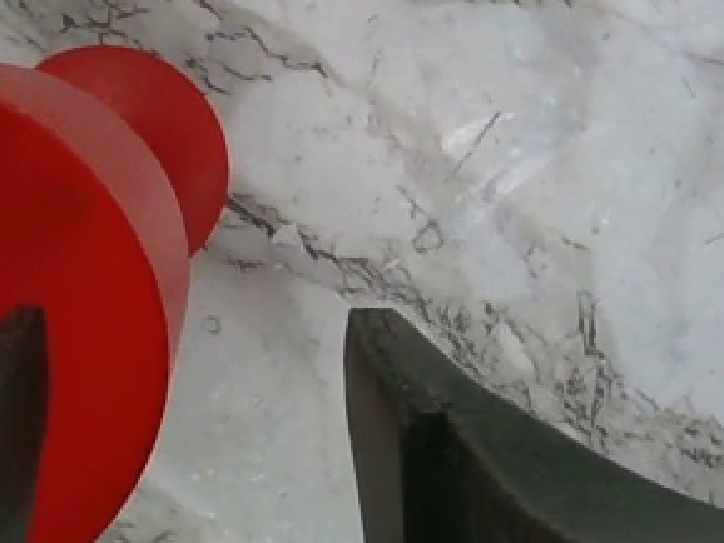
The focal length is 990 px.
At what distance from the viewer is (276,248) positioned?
0.306 m

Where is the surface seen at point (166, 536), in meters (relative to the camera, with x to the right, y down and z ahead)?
(-0.065, 0.087, 0.327)

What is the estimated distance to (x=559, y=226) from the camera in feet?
1.022

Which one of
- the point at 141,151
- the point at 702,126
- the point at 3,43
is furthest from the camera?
the point at 702,126

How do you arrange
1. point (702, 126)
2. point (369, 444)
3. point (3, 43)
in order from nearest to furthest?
1. point (369, 444)
2. point (3, 43)
3. point (702, 126)

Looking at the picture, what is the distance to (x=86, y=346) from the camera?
140 mm

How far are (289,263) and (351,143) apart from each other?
0.042m

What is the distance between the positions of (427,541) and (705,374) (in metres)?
0.255

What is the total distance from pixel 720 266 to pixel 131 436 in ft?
0.749

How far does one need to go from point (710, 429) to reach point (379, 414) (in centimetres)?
24.1

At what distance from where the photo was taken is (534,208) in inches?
12.18

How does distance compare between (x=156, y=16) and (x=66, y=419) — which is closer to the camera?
(x=66, y=419)

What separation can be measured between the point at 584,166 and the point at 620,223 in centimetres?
2.1

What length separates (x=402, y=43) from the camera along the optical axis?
0.294m

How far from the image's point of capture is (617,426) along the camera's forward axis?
12.95 inches

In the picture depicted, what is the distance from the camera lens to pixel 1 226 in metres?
0.134

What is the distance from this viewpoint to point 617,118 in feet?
1.000

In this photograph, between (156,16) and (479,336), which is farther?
(479,336)

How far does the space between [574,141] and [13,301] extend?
20.7 cm

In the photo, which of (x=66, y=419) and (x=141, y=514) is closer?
(x=66, y=419)

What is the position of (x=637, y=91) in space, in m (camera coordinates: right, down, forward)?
(0.082, -0.054, 0.303)

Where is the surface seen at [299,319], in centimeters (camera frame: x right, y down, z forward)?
(-2.0, 1.5, 31.2)

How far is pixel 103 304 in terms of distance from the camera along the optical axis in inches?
5.43
